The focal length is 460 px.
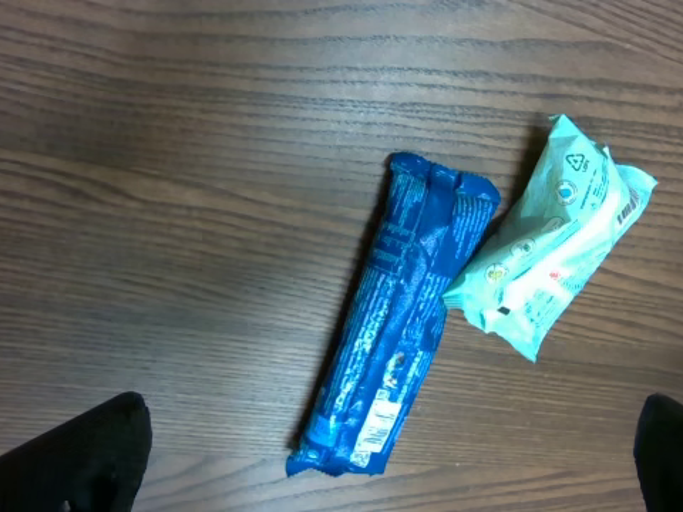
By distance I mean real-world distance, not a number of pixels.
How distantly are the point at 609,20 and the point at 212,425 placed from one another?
1.048 ft

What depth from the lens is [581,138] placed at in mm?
223

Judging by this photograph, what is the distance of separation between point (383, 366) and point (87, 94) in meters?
0.194

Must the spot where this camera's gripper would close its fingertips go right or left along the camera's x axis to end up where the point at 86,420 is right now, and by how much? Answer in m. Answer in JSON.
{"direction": "left", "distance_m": 0.052}

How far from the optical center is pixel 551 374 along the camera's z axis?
0.301 m

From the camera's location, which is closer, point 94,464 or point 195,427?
point 94,464

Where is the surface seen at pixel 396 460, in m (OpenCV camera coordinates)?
(0.037, 0.136, 0.305)

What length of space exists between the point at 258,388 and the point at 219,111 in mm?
154

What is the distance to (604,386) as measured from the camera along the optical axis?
311 millimetres

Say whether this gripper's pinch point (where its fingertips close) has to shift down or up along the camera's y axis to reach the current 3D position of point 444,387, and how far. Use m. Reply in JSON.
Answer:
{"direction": "down", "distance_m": 0.051}

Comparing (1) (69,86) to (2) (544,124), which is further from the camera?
(2) (544,124)

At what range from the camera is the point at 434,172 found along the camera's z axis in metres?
0.237

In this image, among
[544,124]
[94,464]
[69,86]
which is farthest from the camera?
[544,124]

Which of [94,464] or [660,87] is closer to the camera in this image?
[94,464]

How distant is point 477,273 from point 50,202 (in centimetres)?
21.0

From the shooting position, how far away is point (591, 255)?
23.9 cm

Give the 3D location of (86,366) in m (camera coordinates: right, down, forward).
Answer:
(-0.134, 0.058, 0.257)

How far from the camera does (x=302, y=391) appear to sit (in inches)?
10.99

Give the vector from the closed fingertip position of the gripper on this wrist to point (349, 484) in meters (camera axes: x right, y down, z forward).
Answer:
(-0.003, 0.117, 0.211)

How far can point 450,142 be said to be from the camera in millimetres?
245

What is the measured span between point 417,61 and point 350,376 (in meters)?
0.168

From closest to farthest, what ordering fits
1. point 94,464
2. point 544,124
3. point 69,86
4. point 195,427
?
point 94,464
point 69,86
point 544,124
point 195,427

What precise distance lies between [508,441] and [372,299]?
165 mm

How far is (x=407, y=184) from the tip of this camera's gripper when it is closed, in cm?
15.6

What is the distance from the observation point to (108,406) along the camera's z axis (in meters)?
0.089

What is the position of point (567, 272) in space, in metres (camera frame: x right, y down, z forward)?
(0.125, 0.009, 0.245)

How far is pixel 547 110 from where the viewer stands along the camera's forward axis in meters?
0.246
